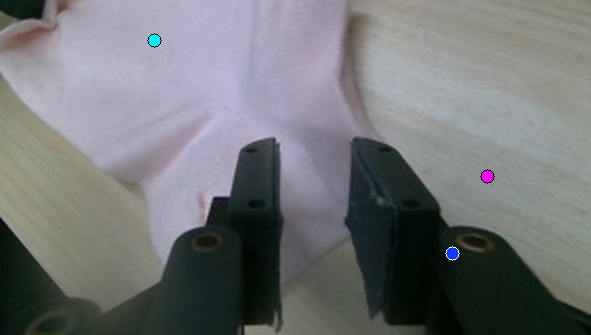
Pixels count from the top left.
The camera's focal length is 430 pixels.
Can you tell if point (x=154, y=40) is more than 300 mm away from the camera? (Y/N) N.
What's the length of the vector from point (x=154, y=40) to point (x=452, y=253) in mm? 132
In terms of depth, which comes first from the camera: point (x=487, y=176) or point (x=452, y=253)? point (x=452, y=253)
